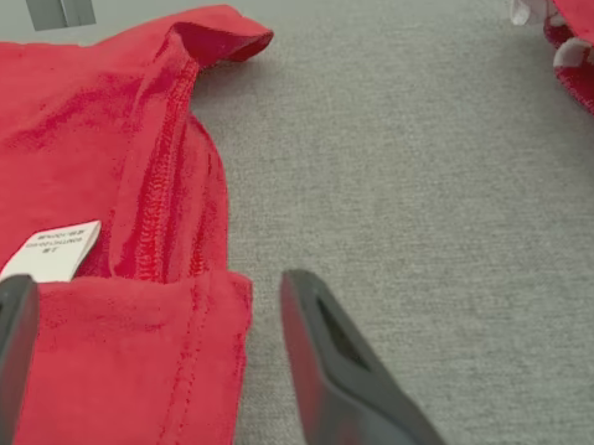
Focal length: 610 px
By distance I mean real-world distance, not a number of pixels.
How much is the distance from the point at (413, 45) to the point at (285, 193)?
around 133 millimetres

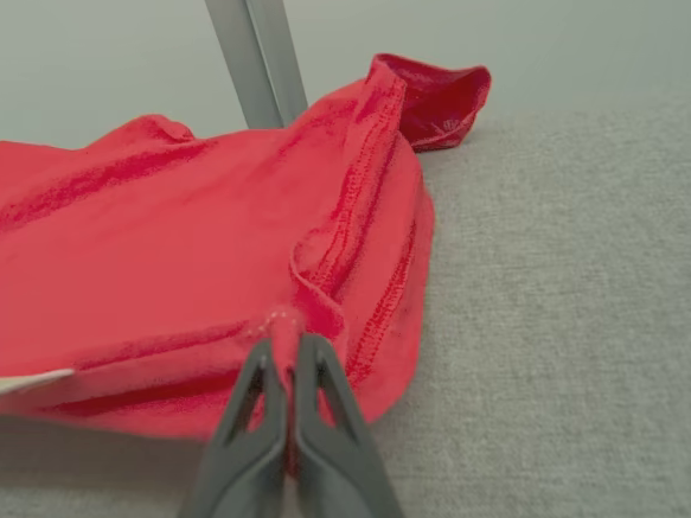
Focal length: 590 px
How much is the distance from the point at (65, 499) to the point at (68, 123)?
around 620 millimetres

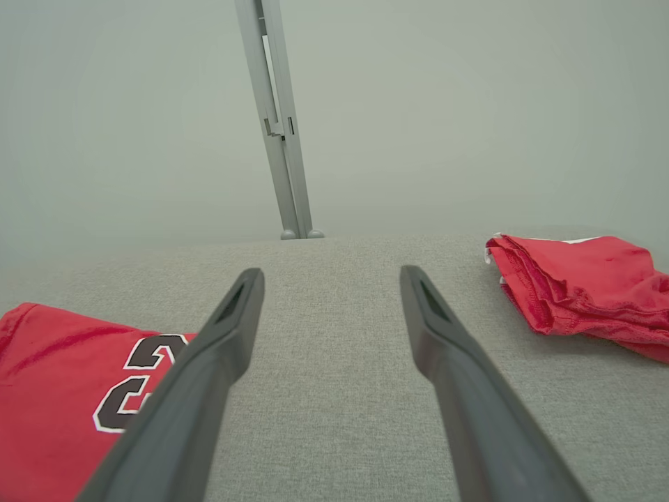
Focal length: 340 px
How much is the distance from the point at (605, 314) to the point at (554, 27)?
around 571 millimetres

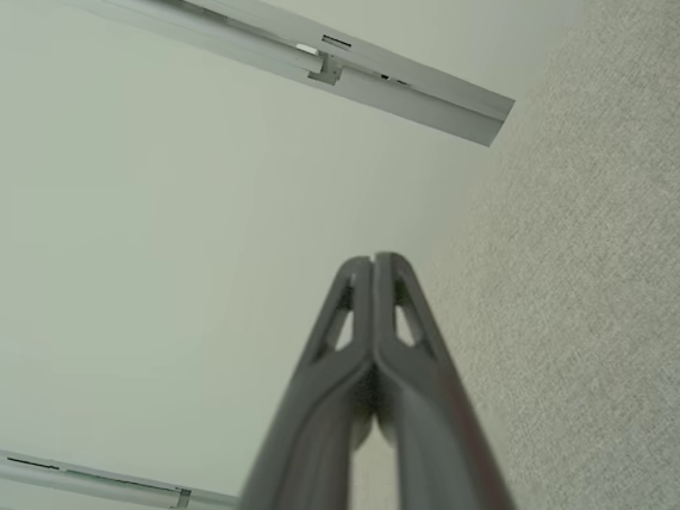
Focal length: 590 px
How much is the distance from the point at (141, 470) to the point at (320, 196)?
around 809 millimetres

